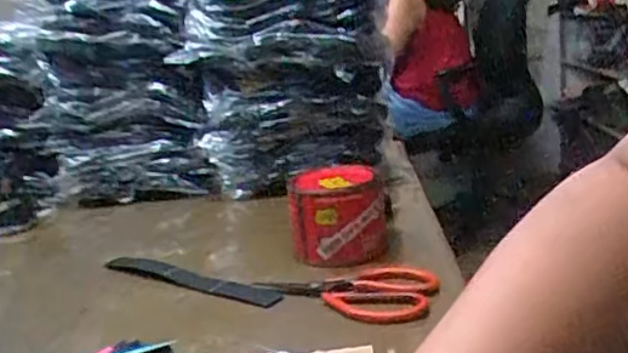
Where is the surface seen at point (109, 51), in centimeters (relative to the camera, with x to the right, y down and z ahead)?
(-29.9, -18.3, 100.8)

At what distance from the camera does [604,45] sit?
252.9 centimetres

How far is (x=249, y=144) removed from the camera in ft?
3.382

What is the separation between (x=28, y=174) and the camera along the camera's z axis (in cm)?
109.3

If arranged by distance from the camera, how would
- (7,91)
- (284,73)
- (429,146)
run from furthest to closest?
(429,146) → (7,91) → (284,73)

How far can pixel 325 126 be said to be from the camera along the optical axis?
39.99 inches

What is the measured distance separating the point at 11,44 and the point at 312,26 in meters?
0.458

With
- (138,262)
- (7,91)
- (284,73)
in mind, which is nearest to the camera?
(138,262)

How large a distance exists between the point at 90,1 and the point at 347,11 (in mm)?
367

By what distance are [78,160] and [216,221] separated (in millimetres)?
236

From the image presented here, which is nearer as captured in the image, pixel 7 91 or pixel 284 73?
pixel 284 73

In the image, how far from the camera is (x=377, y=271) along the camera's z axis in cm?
69.5

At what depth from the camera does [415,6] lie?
2599mm

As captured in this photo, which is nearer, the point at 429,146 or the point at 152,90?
the point at 152,90

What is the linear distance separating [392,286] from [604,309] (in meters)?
0.354

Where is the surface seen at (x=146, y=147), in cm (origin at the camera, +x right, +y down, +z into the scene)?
(-25.9, -4.5, 106.3)

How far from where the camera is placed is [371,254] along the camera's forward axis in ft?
2.537

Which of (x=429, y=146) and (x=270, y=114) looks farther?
(x=429, y=146)

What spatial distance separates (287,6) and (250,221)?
315mm

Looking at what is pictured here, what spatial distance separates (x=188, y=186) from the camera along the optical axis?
3.551ft

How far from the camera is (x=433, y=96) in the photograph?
2823 mm

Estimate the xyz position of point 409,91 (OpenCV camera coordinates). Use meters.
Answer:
(0.365, -0.326, 2.667)

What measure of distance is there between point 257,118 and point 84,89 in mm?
269
